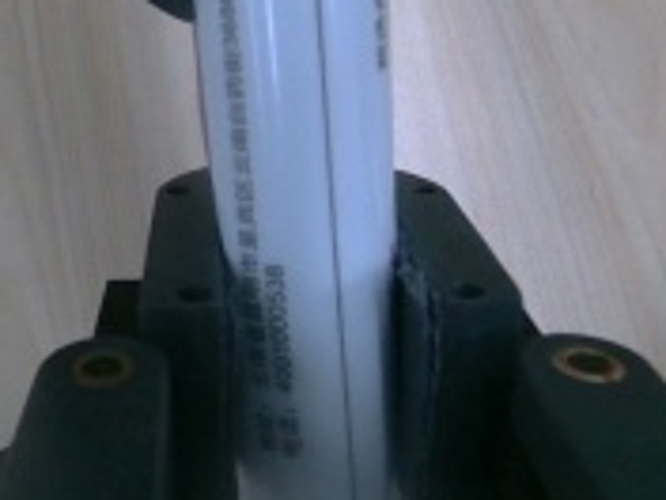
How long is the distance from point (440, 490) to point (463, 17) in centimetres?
16.5

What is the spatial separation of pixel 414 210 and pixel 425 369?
0.021m

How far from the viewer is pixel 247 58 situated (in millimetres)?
73

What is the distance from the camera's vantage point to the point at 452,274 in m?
0.082

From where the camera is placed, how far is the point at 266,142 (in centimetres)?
7.6

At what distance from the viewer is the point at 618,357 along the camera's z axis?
75 mm

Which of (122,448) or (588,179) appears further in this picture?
(588,179)

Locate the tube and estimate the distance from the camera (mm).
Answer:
[297, 96], 74 mm

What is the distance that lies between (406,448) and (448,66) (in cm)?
15.0

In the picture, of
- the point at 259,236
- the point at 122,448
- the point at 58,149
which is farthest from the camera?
the point at 58,149

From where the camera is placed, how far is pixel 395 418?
9.0cm

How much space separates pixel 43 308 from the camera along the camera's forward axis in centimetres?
19.6

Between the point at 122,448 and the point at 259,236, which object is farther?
the point at 259,236

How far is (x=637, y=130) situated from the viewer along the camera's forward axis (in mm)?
221

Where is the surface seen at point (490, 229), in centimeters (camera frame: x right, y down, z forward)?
(3.8, -0.6, 21.1)

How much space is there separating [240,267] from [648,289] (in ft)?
0.509

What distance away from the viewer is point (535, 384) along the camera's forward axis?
2.81 inches

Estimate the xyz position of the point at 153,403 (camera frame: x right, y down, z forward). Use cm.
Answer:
(-1.4, 1.2, 6.6)
